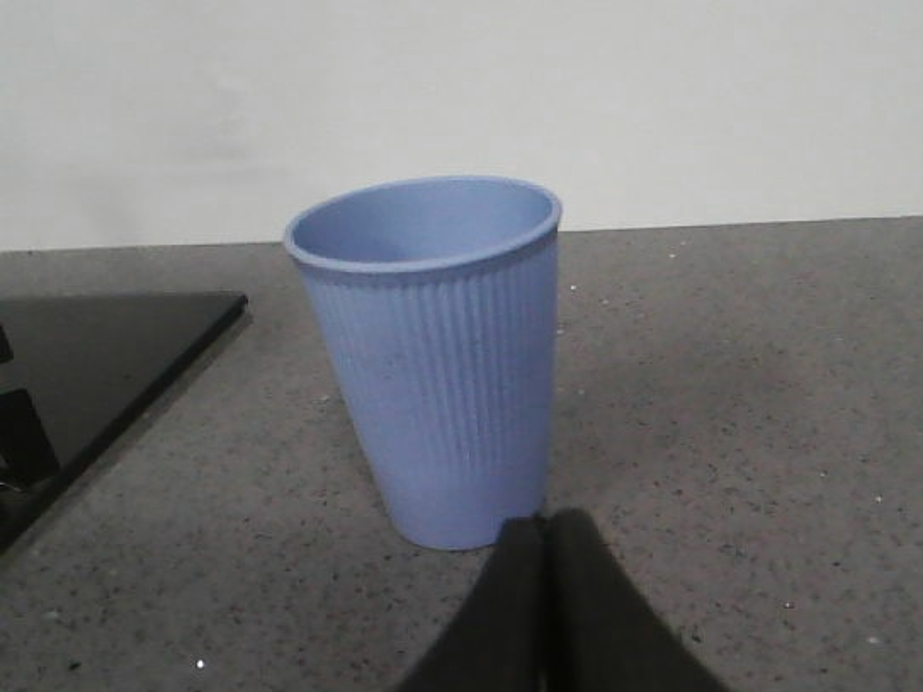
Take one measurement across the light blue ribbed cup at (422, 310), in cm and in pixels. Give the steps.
Actual size ≈ 12.4 cm
Edges: (422, 179), (422, 544)
Size in the image = 544 − 179 = 365 px
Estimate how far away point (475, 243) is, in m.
0.290
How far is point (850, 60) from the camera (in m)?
0.486
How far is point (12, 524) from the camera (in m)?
0.295
